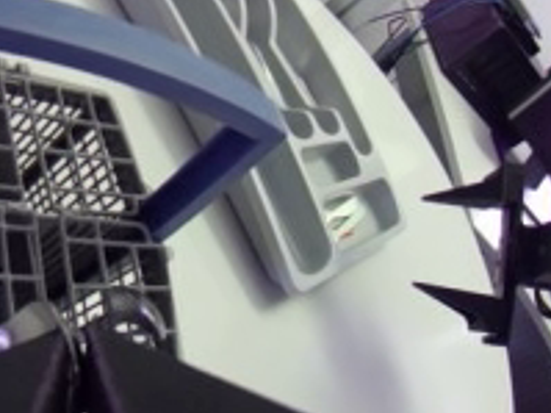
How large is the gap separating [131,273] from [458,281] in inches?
28.33

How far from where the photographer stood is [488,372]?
85.1cm

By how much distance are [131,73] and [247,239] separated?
1.262 ft

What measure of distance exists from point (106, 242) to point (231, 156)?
6.4 cm

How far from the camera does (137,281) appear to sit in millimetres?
262

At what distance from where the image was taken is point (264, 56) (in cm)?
71.9

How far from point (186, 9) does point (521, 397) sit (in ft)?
5.910

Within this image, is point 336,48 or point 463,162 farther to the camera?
point 463,162

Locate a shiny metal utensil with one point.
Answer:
(29, 320)

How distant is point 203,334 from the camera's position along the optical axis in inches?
17.71

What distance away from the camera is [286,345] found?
520 mm

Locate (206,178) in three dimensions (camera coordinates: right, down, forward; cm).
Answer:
(-2.8, -1.1, 25.3)

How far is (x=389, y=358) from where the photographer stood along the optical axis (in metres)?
0.642

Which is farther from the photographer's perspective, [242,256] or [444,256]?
[444,256]

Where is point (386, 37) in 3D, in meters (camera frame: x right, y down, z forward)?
(0.313, -0.437, 1.629)

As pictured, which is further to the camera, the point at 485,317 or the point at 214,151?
the point at 485,317

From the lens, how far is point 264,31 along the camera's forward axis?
71.6 cm

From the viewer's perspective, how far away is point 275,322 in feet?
1.706
